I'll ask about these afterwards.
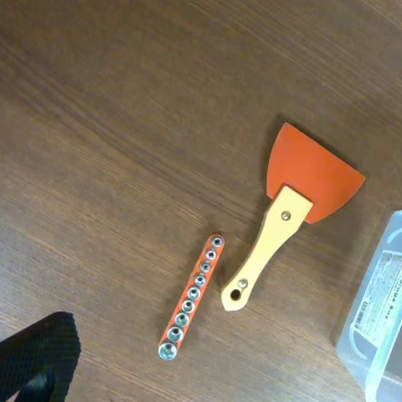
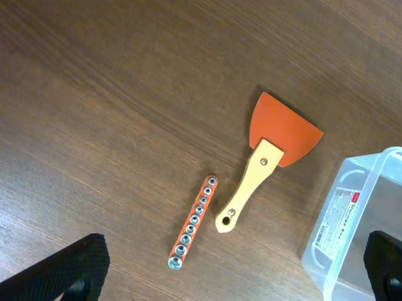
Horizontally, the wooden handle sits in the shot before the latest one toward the right.
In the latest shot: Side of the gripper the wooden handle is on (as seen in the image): right
